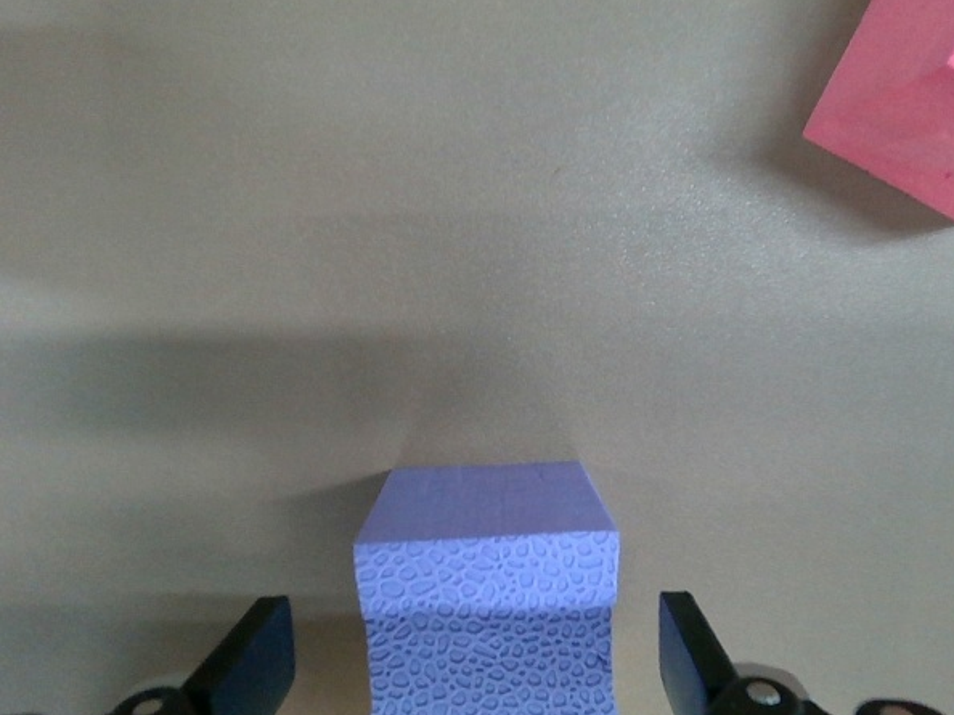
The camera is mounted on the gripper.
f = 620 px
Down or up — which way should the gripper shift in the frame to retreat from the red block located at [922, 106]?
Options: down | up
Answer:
down
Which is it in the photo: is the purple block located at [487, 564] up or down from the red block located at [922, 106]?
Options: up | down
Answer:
down
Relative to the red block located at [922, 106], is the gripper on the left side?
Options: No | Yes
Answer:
Yes
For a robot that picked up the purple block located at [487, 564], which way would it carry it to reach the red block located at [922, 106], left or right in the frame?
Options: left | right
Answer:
right
